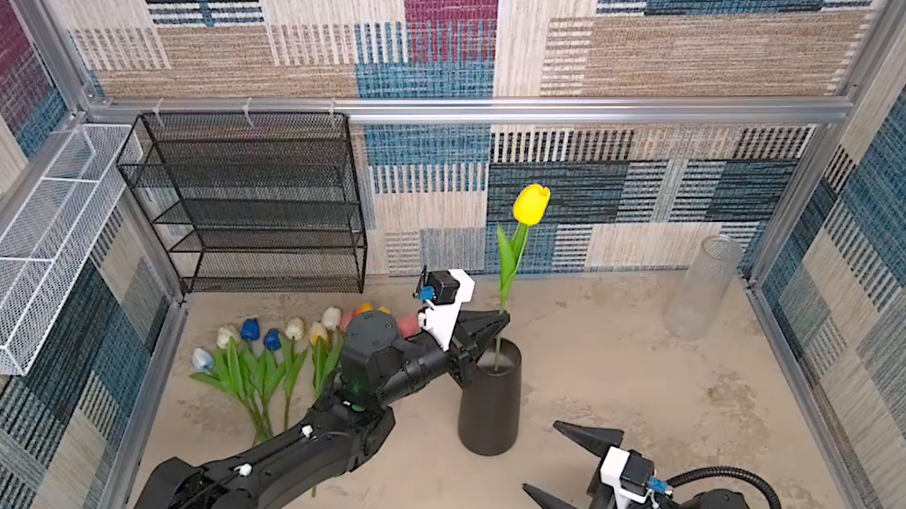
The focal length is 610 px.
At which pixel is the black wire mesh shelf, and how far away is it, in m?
(239, 211), 1.139 m
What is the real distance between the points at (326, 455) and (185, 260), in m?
0.787
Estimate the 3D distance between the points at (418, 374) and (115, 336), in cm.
63.4
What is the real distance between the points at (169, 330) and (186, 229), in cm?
21.2
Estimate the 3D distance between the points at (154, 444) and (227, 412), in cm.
12.4
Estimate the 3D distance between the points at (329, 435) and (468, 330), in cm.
21.3
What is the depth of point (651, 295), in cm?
121.9
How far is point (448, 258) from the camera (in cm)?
124.9
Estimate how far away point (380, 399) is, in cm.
67.8
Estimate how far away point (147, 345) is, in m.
1.161
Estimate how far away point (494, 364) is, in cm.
84.4
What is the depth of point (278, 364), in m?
1.090
